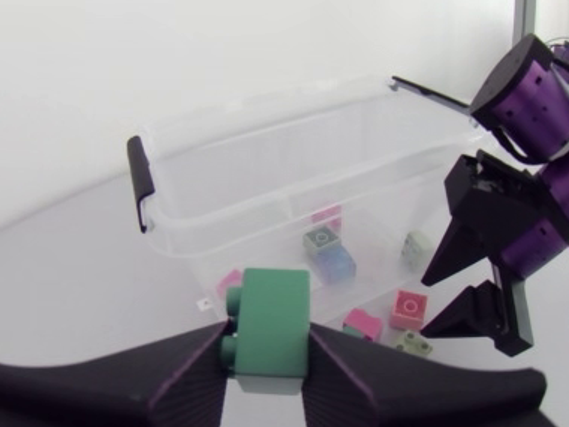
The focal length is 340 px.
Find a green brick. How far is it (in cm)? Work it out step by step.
Position in the image: (274, 309)
Edges: (237, 323), (309, 323)
Size in pixels = 309 − 237 = 72 px
Actual size ≈ 2.0 cm
Depth = focal length × actual size / size in pixels = 340 × 2.0 / 72 = 9.4 cm
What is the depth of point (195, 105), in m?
0.605
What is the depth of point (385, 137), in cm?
36.5
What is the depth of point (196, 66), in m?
0.562
